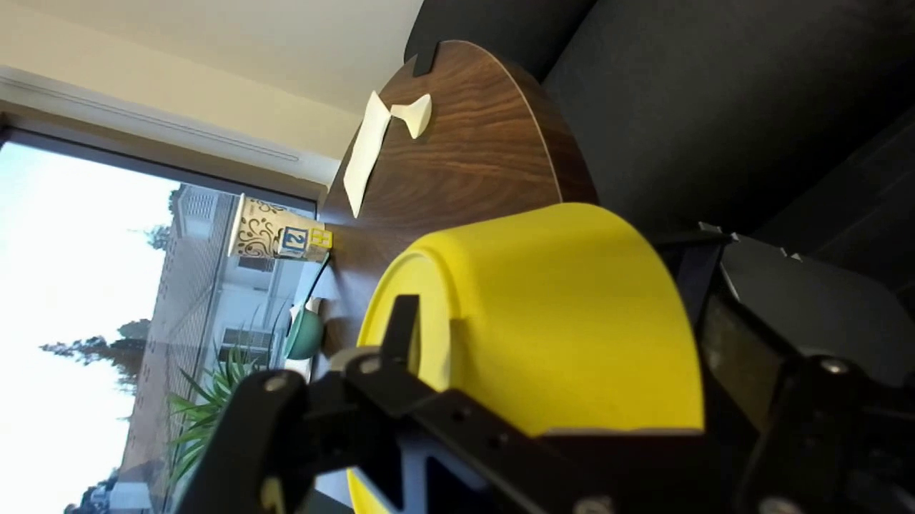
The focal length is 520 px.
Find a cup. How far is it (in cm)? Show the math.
Location: (265, 220)
Endpoints: (267, 258), (283, 208)
Size in the image = √((283 − 267)² + (258 − 208)²) = 52 px
Real size ≈ 7.2 cm
Depth = focal length × real size / size in the image = 520 × 7.2 / 52 = 72.0 cm
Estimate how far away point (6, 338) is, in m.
1.346
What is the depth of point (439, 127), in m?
0.412
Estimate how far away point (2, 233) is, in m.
1.409
